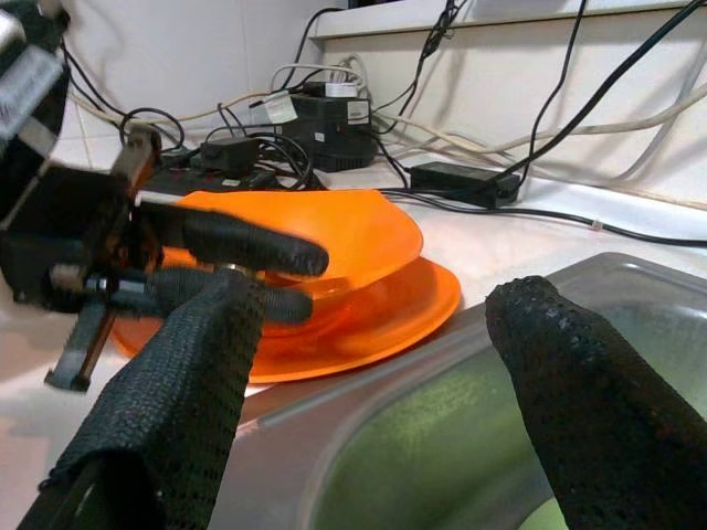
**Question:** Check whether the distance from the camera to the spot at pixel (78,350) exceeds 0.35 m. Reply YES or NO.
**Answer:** NO

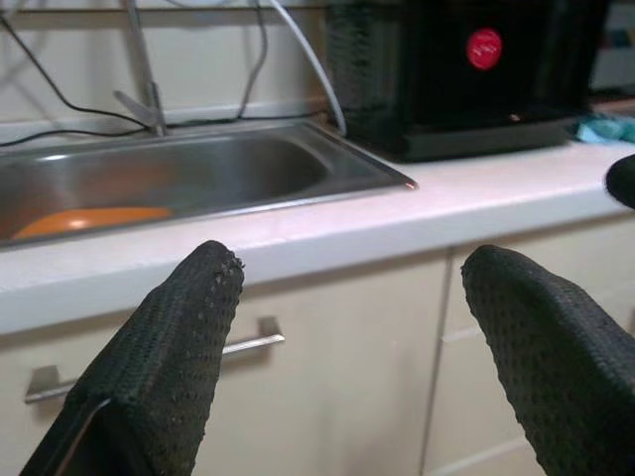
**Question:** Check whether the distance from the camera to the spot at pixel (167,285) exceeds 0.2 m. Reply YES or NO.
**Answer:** NO

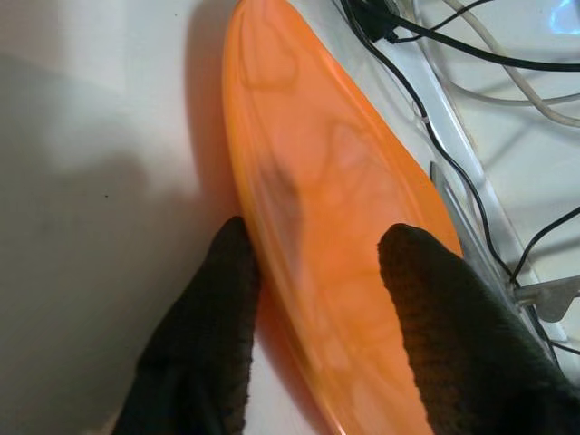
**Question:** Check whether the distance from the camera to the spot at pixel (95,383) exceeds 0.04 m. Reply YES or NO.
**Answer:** YES

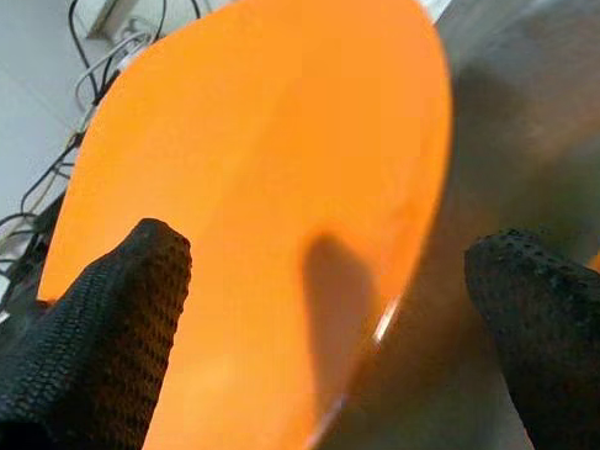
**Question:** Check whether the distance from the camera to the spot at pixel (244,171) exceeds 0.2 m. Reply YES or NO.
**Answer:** NO

